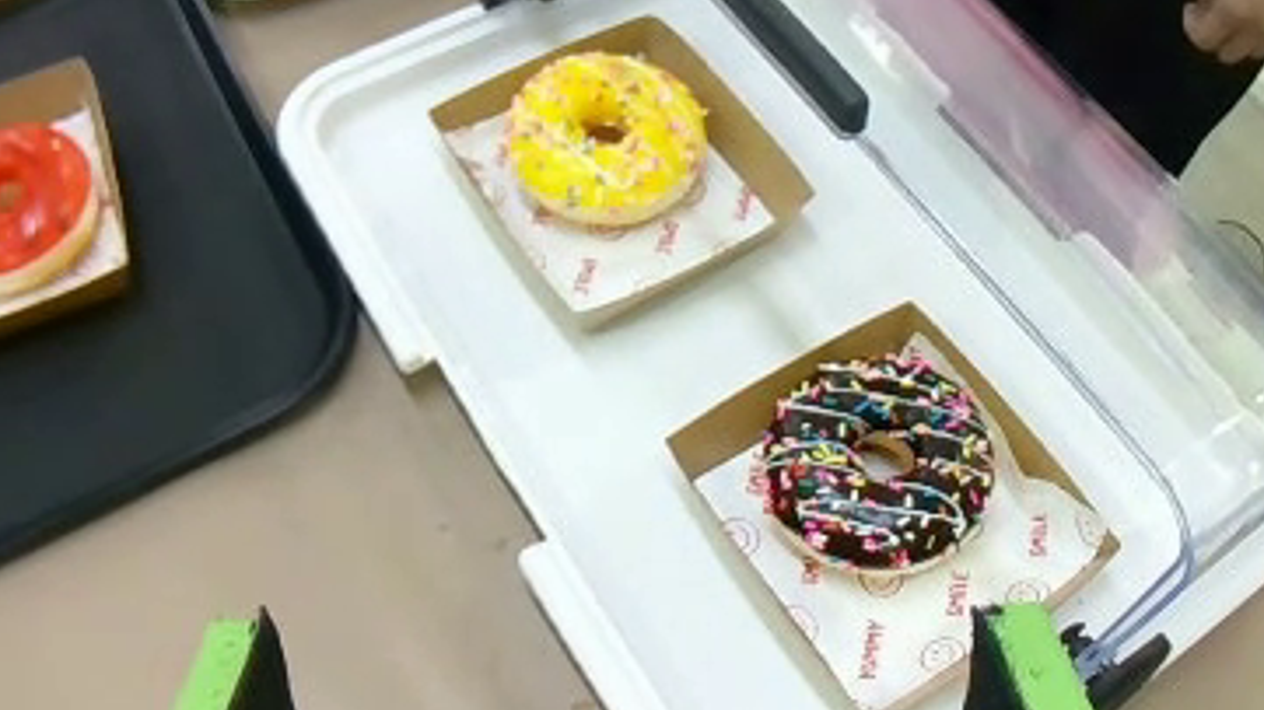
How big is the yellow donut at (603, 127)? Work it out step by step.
True span ≈ 9.2 cm
Edge pixels: (509, 139), (705, 139)
Span in the image = 705 - 509 = 196 px
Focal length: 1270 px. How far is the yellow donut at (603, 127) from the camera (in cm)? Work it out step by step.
Distance = focal length * true span / span in the image = 1270 * 9.2 / 196 = 59.6 cm
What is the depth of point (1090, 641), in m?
0.43
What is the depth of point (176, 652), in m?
0.47
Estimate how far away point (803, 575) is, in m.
0.49
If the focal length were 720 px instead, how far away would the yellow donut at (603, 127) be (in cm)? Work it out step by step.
Distance = focal length * true span / span in the image = 720 * 9.2 / 196 = 33.8 cm
